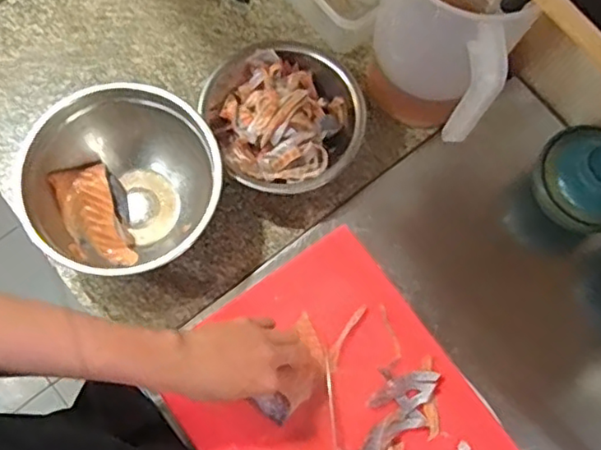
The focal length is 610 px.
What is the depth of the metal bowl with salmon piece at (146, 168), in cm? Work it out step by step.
Edge pixels: (14, 180), (223, 180)
Real size: about 23.3 cm
Size in the image = 223 - 14 = 209 px
Distance = focal length * real size / size in the image = 610 * 23.3 / 209 = 68.0 cm
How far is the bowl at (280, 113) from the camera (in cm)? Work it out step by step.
Edge pixels: (198, 110), (367, 111)
Real size: about 19.9 cm
Size in the image = sqrt((367 - 198)^2 + (111 - 110)^2) = 169 px
Distance = focal length * real size / size in the image = 610 * 19.9 / 169 = 71.8 cm
